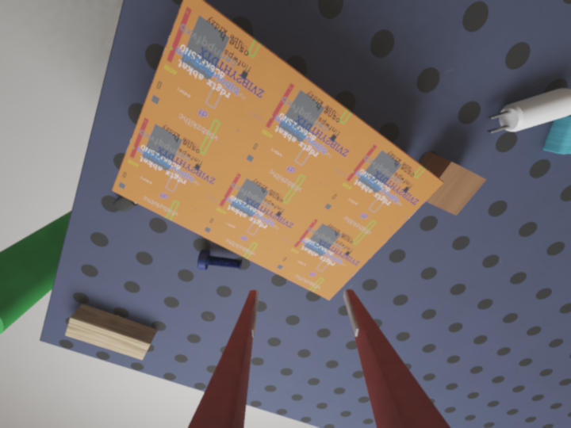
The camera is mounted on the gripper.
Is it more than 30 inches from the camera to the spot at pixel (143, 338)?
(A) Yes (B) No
B

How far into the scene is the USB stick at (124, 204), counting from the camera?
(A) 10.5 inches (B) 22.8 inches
A

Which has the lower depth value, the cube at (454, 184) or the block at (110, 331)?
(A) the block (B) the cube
B

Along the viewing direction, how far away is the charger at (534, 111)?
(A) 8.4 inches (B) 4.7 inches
A

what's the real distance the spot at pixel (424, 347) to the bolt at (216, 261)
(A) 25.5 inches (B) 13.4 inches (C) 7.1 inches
B

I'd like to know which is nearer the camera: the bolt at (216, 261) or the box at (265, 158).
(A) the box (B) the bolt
A

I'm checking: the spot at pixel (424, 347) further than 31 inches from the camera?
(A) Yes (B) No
B

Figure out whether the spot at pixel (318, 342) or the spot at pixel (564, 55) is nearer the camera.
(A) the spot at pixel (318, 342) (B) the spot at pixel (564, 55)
B

